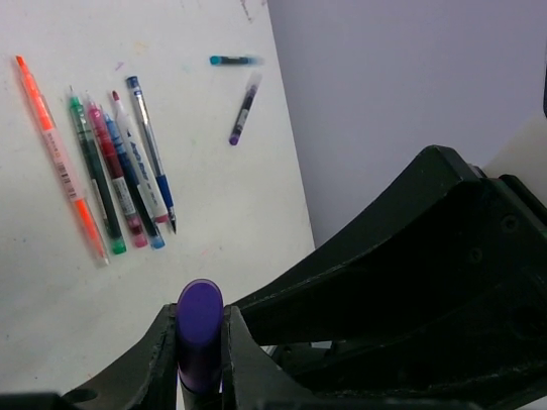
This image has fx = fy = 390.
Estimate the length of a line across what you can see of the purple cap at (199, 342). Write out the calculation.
Physical span ≈ 4.2 cm
Edges: (199, 279), (199, 394)
Span in pixels = 394 - 279 = 115 px
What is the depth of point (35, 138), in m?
0.250
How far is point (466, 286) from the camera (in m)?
0.125
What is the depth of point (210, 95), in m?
0.440
